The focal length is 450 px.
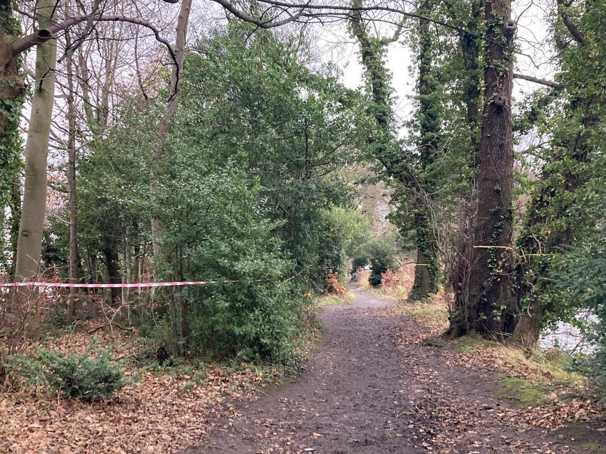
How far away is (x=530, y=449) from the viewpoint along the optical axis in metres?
4.08

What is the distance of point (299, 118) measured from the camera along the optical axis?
974 centimetres

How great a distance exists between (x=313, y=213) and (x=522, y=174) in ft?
15.1

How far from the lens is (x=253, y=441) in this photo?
185 inches

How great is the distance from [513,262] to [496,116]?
296 centimetres

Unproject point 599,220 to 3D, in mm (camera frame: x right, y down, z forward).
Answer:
(4457, -102, 6552)

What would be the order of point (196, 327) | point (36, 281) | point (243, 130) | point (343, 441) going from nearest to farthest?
point (343, 441)
point (36, 281)
point (196, 327)
point (243, 130)

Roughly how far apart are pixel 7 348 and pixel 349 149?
7.86 m

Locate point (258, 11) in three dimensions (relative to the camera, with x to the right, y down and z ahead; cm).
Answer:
(-94, -463, 958)

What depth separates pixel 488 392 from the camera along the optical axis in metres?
6.11

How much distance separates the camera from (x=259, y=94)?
9.58m

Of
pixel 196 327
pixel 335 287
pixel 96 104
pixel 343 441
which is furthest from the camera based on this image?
pixel 335 287

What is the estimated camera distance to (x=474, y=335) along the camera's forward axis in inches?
355

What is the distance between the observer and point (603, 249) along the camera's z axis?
14.1ft

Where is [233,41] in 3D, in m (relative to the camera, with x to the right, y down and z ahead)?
(-1.59, -4.29, 10.34)

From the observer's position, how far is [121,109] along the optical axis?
1084 cm

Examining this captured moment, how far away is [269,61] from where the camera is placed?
392 inches

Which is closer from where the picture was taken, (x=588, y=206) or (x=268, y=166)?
(x=588, y=206)

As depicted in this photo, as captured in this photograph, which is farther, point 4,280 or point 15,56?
point 4,280

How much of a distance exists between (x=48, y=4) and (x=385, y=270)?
21.5 metres

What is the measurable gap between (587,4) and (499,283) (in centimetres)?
520

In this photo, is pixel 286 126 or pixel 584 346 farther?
pixel 286 126

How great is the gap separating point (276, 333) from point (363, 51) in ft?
33.2
